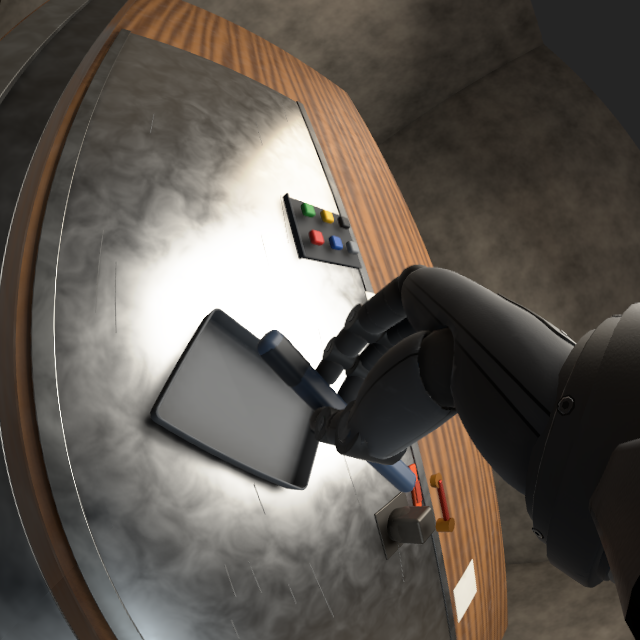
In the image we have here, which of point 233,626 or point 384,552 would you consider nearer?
point 233,626

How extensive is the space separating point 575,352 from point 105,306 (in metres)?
0.394

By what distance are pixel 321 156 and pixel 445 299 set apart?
0.854 m

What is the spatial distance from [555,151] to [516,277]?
1.133 m

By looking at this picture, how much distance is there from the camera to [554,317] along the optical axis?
1.812m

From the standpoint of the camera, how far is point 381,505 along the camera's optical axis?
1.617 feet

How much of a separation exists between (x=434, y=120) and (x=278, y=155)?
8.549 feet

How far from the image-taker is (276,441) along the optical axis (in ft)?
1.305

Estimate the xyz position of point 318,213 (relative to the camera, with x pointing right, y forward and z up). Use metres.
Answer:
(-0.003, 0.669, 0.242)

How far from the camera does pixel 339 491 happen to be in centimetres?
44.1

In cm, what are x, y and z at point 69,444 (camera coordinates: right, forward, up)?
(-25.4, 21.9, -12.6)

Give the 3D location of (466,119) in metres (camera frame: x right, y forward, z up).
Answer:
(1.343, 2.166, 1.839)

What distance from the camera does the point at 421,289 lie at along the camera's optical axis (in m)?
0.107

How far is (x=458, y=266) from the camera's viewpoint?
235.5 cm

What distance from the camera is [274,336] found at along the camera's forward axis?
165mm

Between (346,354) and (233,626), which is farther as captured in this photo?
(233,626)

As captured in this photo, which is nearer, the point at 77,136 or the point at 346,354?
the point at 346,354

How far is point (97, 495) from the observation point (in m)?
0.218

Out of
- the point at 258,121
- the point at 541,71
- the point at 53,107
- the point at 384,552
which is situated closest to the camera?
the point at 53,107

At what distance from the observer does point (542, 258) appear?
6.109 feet

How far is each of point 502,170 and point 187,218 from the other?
2578mm

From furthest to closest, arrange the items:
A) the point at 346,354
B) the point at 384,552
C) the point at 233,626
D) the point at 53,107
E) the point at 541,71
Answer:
the point at 541,71 → the point at 384,552 → the point at 233,626 → the point at 53,107 → the point at 346,354

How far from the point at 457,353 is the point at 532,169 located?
8.900ft
